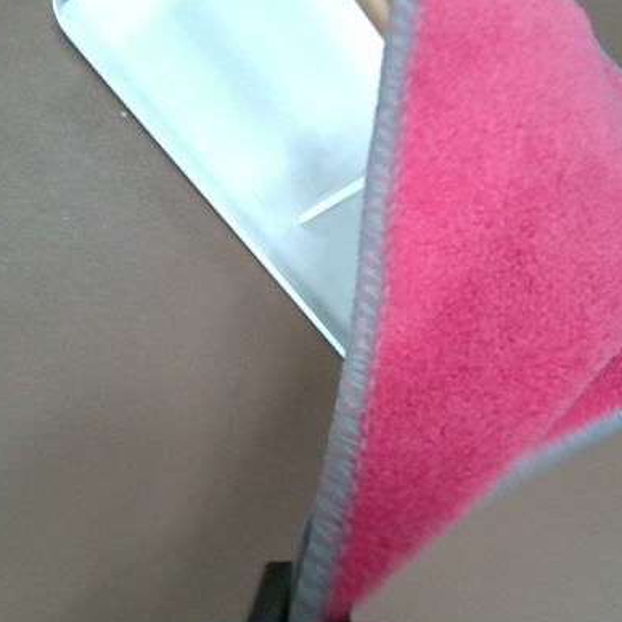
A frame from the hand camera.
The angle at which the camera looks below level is 73 degrees.
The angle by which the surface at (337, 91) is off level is 1 degree.
